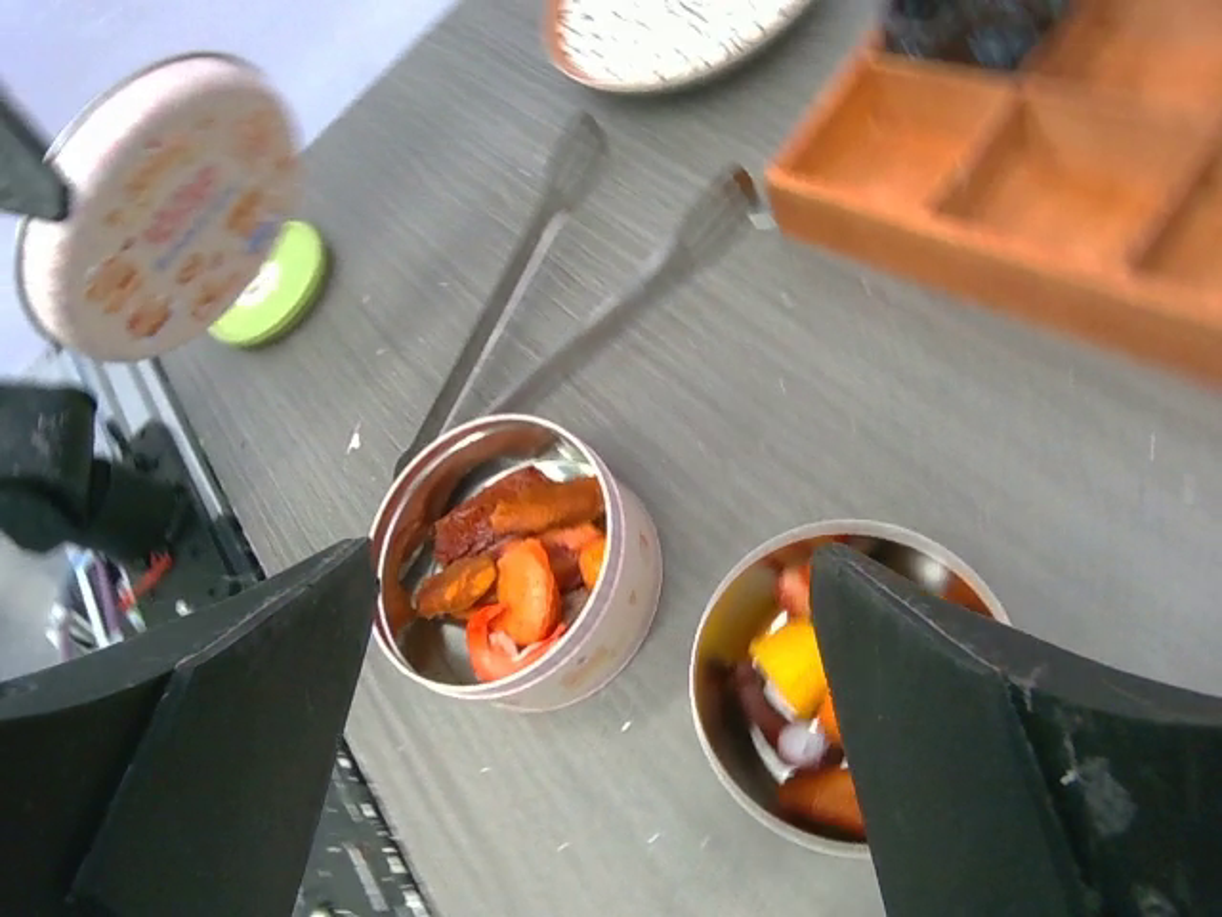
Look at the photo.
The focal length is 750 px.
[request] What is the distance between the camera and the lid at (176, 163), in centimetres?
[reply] 26.8 cm
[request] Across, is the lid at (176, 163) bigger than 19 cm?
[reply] no
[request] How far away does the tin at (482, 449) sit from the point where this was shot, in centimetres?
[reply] 41.0 cm
